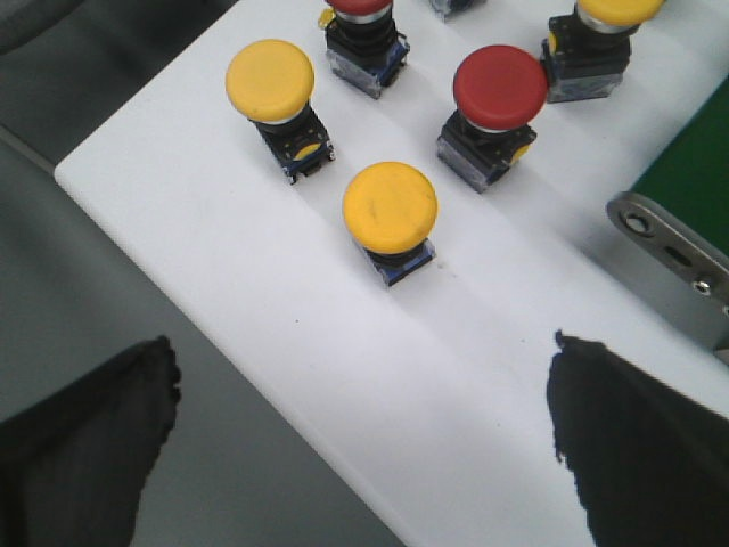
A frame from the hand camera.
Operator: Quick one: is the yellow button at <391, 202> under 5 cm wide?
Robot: yes
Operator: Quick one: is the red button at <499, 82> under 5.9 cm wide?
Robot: yes
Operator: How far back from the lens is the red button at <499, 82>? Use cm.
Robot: 22.9 cm
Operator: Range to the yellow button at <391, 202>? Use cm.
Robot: 22.0 cm
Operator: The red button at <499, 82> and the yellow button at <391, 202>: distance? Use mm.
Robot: 67 mm
